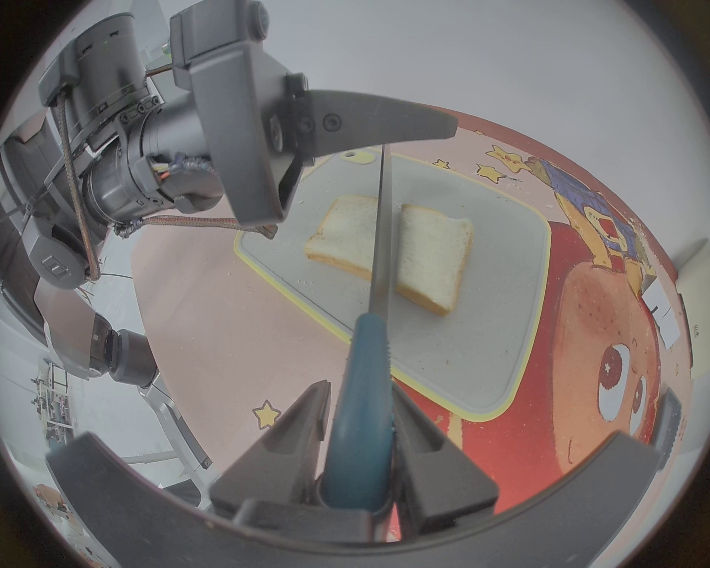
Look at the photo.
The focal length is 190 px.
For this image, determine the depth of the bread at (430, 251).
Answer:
123 mm
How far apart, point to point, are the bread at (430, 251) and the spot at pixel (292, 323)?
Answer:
107 mm
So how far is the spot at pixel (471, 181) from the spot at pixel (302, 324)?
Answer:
211 mm
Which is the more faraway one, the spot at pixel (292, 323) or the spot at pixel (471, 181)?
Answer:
the spot at pixel (471, 181)
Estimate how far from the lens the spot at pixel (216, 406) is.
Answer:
108 mm
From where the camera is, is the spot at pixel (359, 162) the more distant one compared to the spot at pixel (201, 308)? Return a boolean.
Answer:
true
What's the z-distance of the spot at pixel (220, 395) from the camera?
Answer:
112 mm
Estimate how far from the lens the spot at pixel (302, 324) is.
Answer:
128 mm
